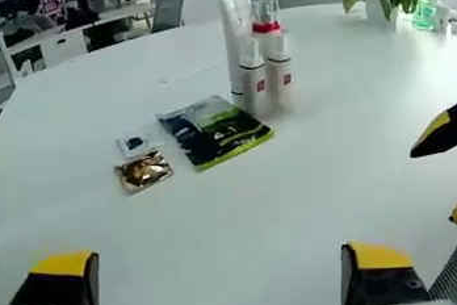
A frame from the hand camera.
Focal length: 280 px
* **breadth of the small gold packet at (147, 168):** 0.061 metres
* **depth order the green packet at (212, 129) vs the small gold packet at (147, 168) - farther:** The green packet
